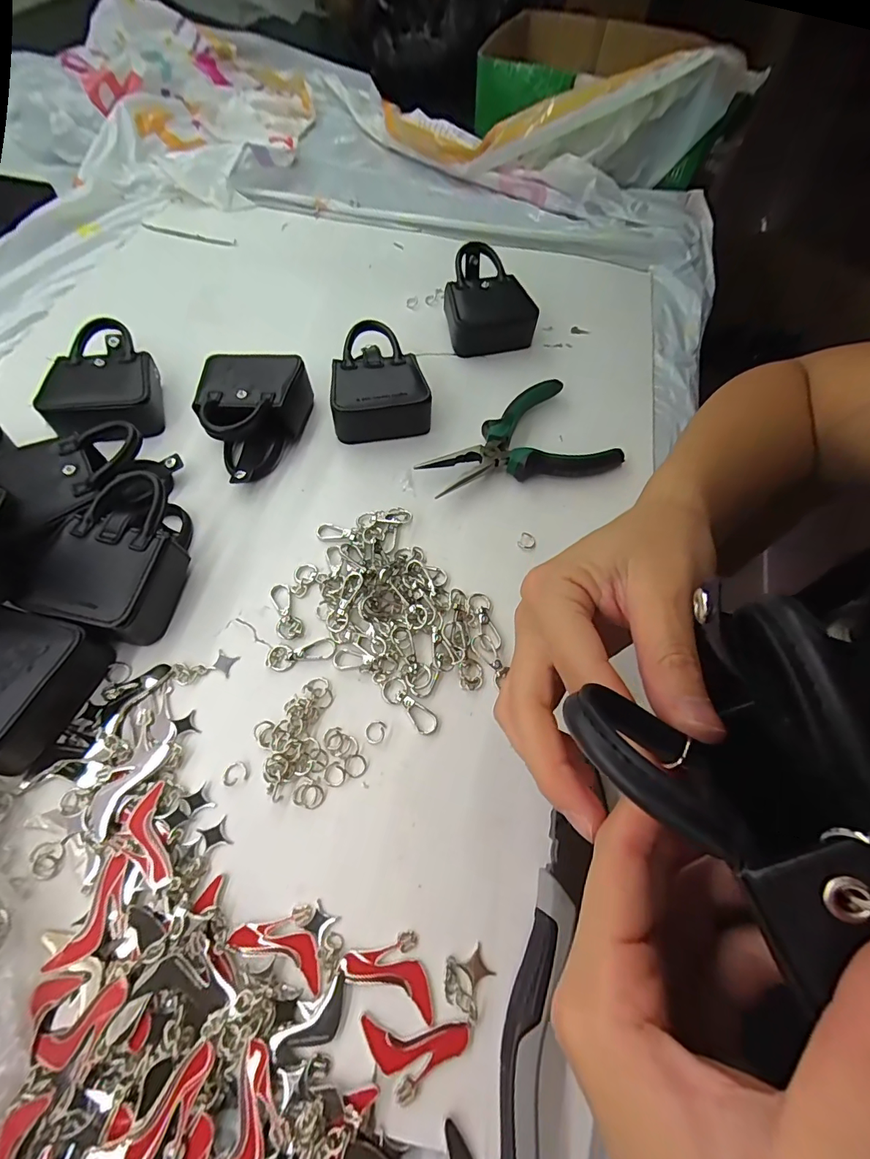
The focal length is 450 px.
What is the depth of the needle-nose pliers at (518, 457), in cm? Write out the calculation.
Edge pixels: (428, 470), (557, 379)
Physical size across the view ≈ 12.5 cm
Size in the image = √((557 - 428)² + (470 - 379)²) = 158 px
Depth = focal length × physical size / size in the image = 450 × 12.5 / 158 = 35.6 cm
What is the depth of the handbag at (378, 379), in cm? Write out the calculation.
Edge pixels: (372, 319), (372, 442)
Physical size across the view ≈ 10.1 cm
Size in the image = 442 - 319 = 123 px
Depth = focal length × physical size / size in the image = 450 × 10.1 / 123 = 37.0 cm
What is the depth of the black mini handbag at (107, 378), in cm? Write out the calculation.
Edge pixels: (33, 400), (163, 400)
Physical size across the view ≈ 10.4 cm
Size in the image = 163 - 33 = 130 px
Depth = focal length × physical size / size in the image = 450 × 10.4 / 130 = 36.0 cm
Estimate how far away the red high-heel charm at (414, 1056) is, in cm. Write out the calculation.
Edge pixels: (363, 1034), (471, 1034)
Physical size across the view ≈ 4.6 cm
Size in the image = 471 - 363 = 108 px
Depth = focal length × physical size / size in the image = 450 × 4.6 / 108 = 19.2 cm
